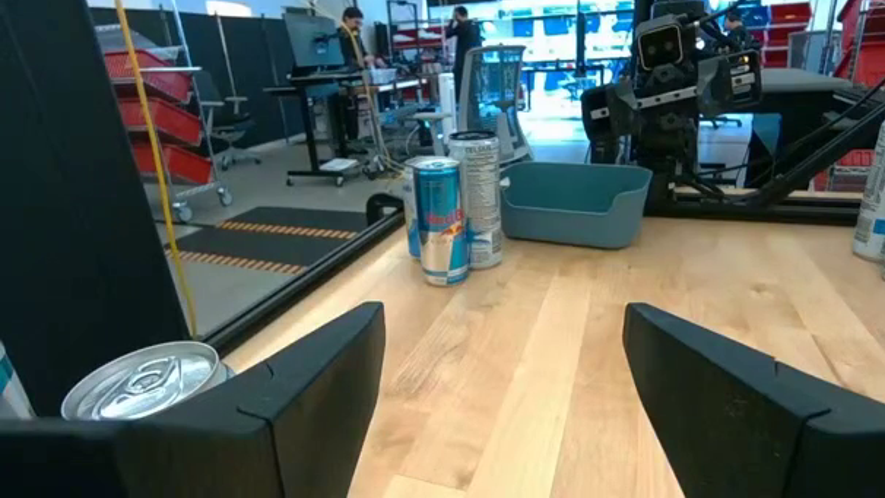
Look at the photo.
the depth move for the blue-marked silver soda can at (170, 371) to reach the blue can at (435, 170), relative to the camera, is farther
Horizontally in the image, the blue-marked silver soda can at (170, 371) is, relative to the blue can at (435, 170), to the left.
The blue can at (435, 170) is the target; the vertical direction the blue-marked silver soda can at (170, 371) needs to travel in the image is up.
